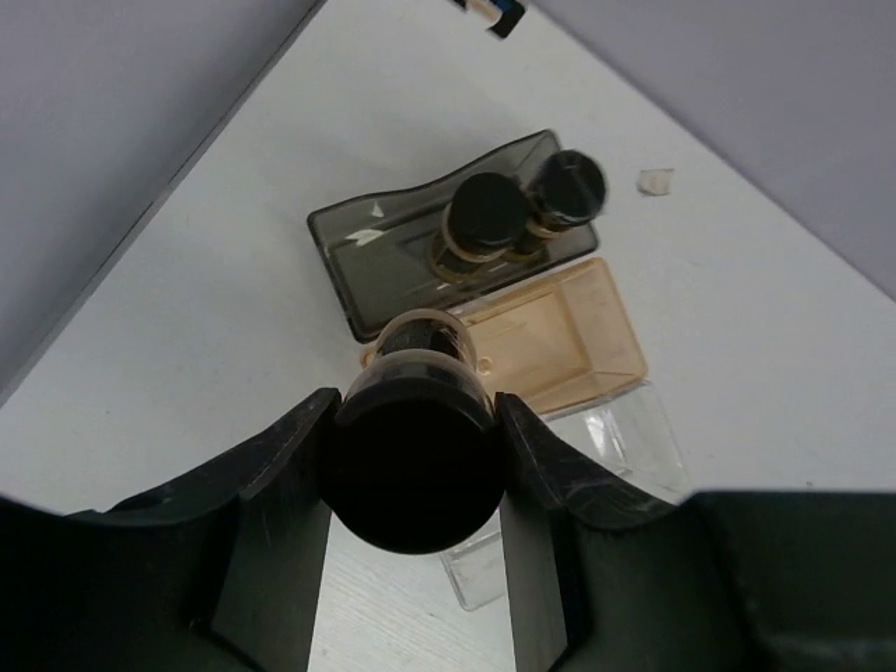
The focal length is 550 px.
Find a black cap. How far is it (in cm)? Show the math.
Position in the image: (413, 476)
Endpoints: (351, 398), (475, 531)
Apparent span = √((475 − 351)² + (531 − 398)²) = 182 px
Actual span ≈ 3.9 cm
Distance = focal length × actual span / apparent span = 550 × 3.9 / 182 = 11.8 cm
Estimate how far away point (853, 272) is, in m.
0.44
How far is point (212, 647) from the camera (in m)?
0.07
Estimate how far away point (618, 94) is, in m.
0.41
